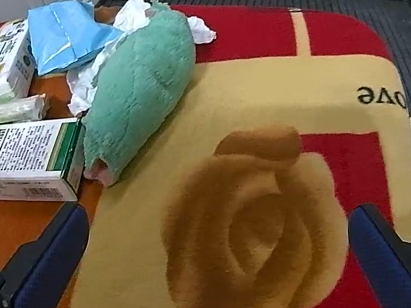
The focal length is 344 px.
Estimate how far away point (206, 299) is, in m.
0.156
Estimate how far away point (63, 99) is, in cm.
27.8
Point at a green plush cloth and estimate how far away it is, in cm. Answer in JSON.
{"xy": [144, 87], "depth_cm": 21.3}
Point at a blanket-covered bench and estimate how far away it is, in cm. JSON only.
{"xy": [322, 75], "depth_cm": 25.8}
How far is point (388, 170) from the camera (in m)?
0.194
